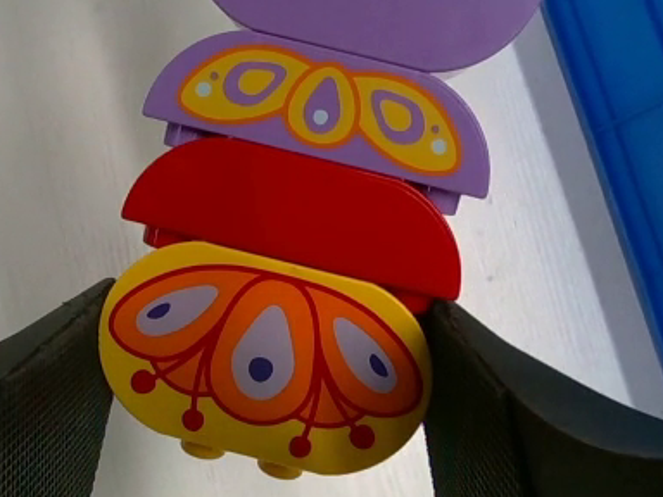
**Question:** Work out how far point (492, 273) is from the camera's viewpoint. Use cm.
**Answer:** That's 35.3 cm.

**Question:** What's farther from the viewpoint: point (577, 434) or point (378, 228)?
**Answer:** The farther one is point (378, 228).

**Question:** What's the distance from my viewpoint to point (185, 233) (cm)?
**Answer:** Its depth is about 12.1 cm.

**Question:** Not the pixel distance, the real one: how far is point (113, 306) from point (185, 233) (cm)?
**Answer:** roughly 1.9 cm

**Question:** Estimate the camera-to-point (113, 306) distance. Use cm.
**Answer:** Estimated at 12.3 cm.

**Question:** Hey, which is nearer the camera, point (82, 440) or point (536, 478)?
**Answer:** Point (536, 478) is closer to the camera.

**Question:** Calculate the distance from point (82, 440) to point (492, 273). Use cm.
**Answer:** Close to 26.7 cm.

